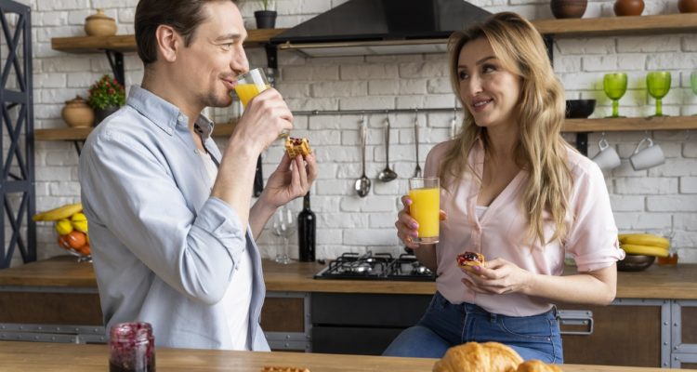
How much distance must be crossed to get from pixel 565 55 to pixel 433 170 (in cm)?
146

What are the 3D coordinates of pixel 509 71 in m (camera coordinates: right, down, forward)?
(0.48, -0.34, 2.15)

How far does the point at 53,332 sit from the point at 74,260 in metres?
0.54

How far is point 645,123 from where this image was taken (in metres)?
3.16

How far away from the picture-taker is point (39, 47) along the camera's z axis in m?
3.94

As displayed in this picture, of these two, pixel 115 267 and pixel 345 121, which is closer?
pixel 115 267

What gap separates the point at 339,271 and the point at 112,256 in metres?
1.64

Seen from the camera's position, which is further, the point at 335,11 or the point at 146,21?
the point at 335,11

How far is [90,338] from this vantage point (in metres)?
3.22

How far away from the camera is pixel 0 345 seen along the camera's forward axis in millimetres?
1683

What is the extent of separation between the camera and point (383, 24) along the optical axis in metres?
3.06

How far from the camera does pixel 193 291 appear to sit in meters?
1.49

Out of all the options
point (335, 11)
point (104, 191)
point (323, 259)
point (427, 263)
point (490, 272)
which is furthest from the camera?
point (323, 259)

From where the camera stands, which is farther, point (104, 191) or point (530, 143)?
point (530, 143)

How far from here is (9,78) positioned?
3.93m

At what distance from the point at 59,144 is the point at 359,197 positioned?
1.66 meters

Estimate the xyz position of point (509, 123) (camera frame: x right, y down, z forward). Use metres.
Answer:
(0.50, -0.19, 2.26)

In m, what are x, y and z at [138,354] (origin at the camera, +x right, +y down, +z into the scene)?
(-0.36, 0.29, 1.24)

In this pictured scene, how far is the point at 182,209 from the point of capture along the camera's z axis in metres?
1.53

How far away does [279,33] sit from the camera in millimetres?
3398

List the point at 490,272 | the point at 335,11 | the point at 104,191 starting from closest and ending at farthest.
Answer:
the point at 104,191 < the point at 490,272 < the point at 335,11

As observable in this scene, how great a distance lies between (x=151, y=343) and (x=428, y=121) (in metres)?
2.55

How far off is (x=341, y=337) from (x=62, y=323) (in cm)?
126
